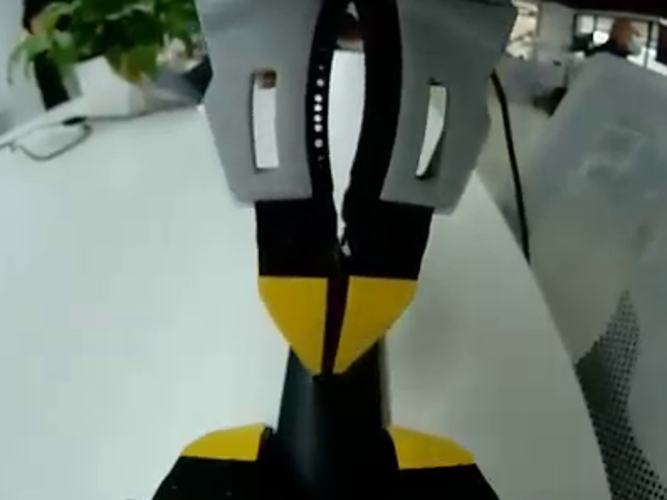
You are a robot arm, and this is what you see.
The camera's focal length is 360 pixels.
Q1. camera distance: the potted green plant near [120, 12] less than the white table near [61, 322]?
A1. No.

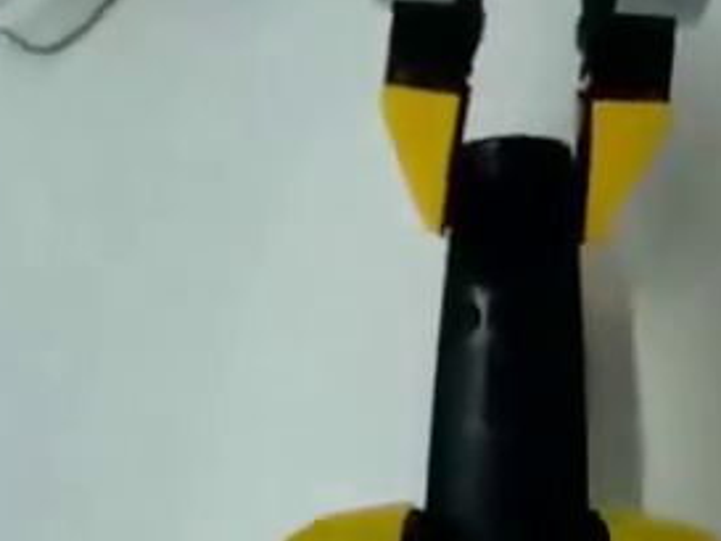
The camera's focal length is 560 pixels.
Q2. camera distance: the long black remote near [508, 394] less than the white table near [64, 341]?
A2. Yes.

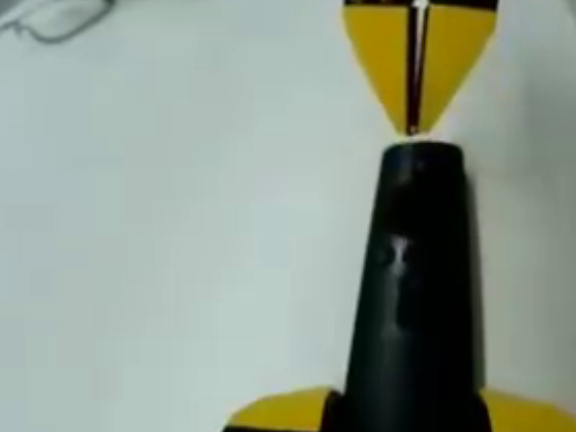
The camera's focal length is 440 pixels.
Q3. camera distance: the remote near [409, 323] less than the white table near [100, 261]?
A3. Yes.

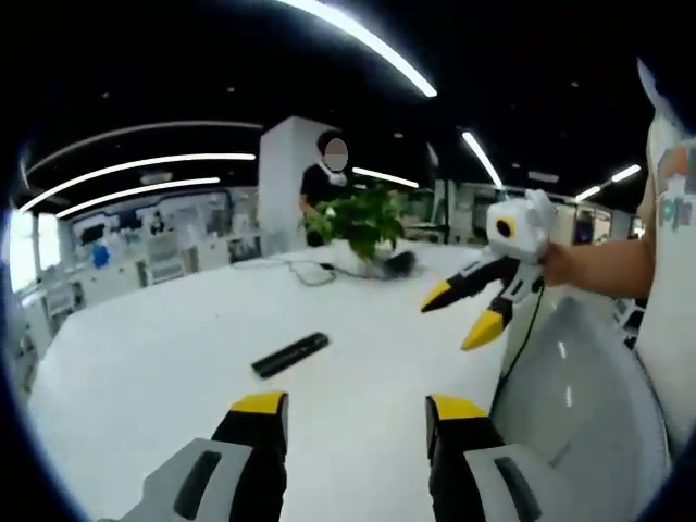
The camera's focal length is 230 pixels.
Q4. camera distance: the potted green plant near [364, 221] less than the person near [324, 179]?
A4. Yes.

